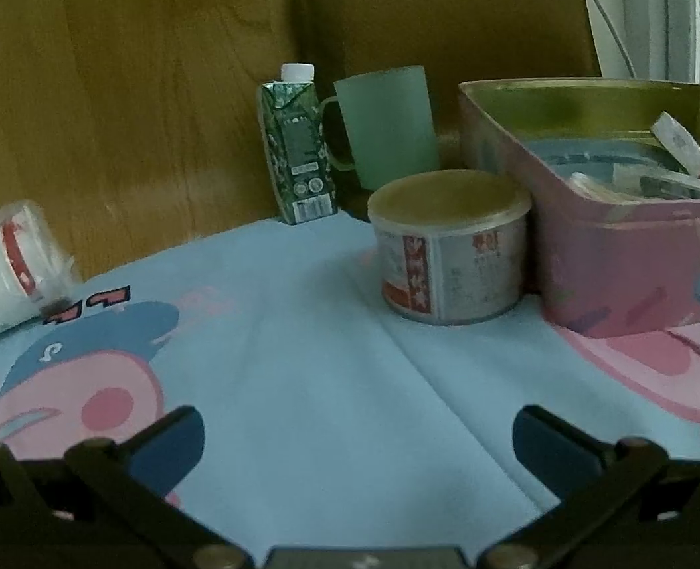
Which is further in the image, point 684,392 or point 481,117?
point 481,117

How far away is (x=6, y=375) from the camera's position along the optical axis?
25.2 centimetres

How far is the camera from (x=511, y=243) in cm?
21.8

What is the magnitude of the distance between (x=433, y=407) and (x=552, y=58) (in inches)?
17.48

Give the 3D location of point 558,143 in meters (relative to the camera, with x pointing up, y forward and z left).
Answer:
(0.110, 0.348, -0.160)

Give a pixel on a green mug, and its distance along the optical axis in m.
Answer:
(386, 128), 0.387 m

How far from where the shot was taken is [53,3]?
29.8cm

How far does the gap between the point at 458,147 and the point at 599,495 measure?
417 mm

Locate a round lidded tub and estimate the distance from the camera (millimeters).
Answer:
(446, 247), 214 millimeters

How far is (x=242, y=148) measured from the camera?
424 millimetres

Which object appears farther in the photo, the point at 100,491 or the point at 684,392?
the point at 684,392

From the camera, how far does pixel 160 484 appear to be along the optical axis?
10.5 cm

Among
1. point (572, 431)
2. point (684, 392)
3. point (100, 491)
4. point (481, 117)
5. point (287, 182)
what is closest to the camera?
point (100, 491)

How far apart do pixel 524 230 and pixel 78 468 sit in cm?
20.6

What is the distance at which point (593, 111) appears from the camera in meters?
0.424

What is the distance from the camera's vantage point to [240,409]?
0.670 feet

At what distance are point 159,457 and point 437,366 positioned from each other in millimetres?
133

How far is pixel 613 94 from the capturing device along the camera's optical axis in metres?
0.414

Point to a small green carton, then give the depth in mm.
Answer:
(297, 145), 369 mm

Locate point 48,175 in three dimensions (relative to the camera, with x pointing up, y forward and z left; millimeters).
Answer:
(95, 362, 262)
